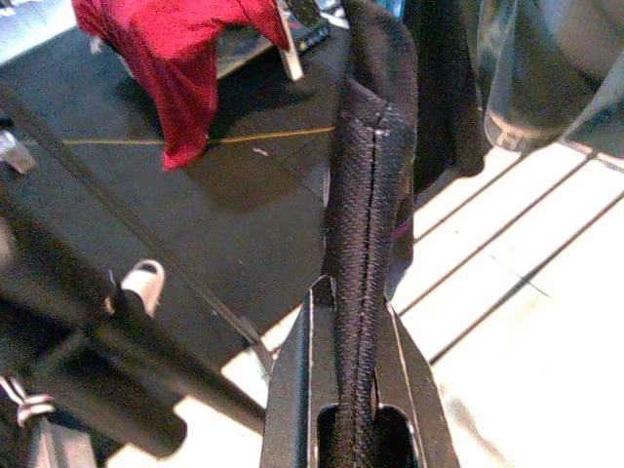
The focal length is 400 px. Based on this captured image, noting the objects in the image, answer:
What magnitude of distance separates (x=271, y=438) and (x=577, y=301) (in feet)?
3.122

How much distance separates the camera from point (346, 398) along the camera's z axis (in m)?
0.067

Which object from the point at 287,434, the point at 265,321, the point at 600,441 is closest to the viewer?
the point at 287,434

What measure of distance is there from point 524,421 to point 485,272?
0.313 meters

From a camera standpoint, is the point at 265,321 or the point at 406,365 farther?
the point at 265,321

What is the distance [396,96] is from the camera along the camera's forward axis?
88mm

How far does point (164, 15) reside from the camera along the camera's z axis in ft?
3.708

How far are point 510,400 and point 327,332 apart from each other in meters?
0.838

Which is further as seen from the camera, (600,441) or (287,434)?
(600,441)

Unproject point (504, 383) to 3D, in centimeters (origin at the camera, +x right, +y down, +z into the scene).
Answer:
(37.3, 29.8, 77.9)

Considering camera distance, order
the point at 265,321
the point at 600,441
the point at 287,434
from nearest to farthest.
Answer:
the point at 287,434 → the point at 600,441 → the point at 265,321

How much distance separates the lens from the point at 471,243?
95.9cm

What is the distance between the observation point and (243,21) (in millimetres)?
1121

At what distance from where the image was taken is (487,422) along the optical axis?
0.750 meters

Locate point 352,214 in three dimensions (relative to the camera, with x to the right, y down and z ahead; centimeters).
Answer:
(0.7, -0.3, 7.8)

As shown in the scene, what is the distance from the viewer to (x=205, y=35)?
1141 millimetres

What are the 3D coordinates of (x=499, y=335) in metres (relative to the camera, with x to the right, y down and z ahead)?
(0.386, 0.217, 0.829)

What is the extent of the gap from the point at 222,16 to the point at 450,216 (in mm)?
820

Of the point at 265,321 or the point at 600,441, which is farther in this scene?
the point at 265,321

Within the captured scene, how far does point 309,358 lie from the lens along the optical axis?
7.2 cm

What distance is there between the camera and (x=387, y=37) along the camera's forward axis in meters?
0.097

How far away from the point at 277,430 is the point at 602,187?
3.752 feet
